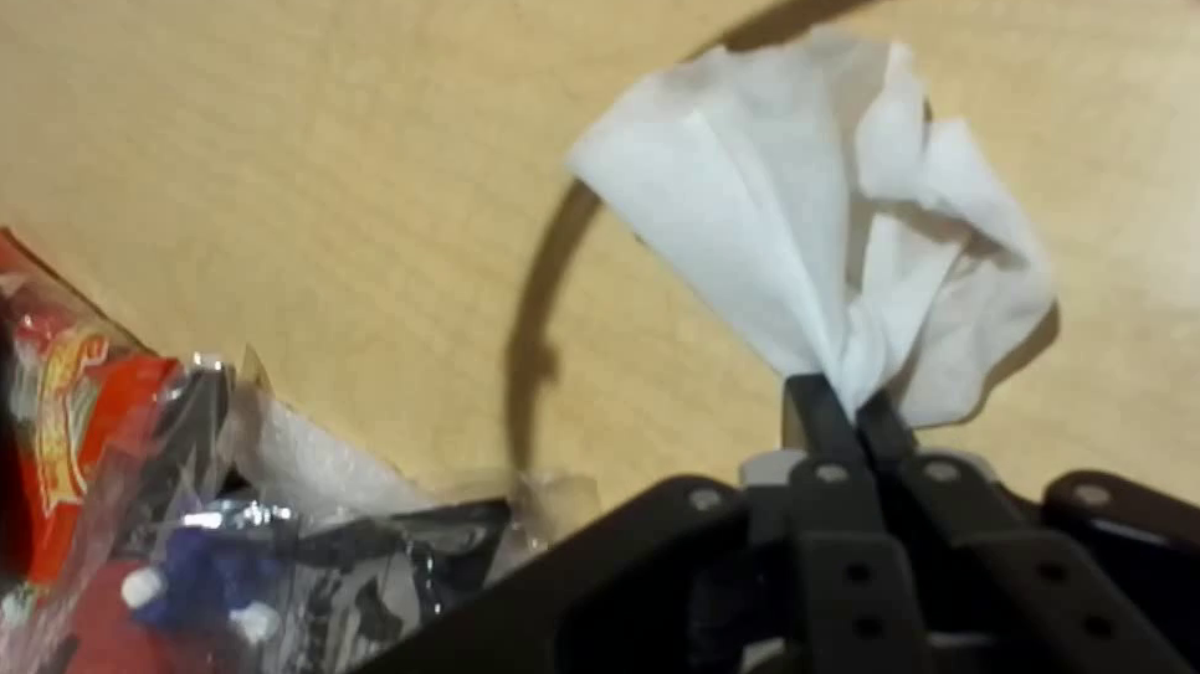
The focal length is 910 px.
[request] The white cloth @ (798, 190) — how long is it, in m? A rough figure will do.
[reply] approximately 0.08 metres
[request] Teleop here, how wide is the white cloth @ (798, 190) so I can set the jaws, in m? A rough figure will do.
[reply] approximately 0.05 metres
[request] How far off is the white cloth @ (798, 190) from whoever took this picture, in m? A rough figure will do.
[reply] approximately 0.15 metres
